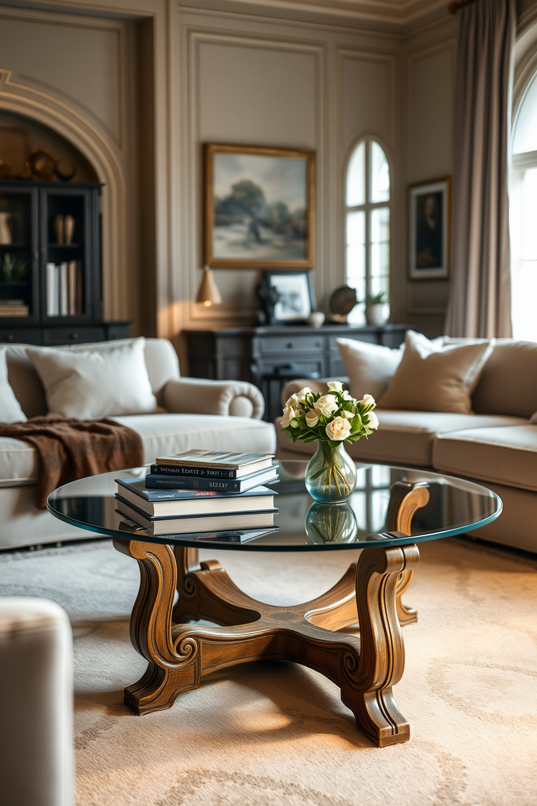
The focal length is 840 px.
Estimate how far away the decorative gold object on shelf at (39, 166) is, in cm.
575.8
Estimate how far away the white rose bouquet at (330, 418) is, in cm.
227.7
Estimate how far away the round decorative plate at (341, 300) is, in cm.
634.0
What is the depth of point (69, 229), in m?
5.72
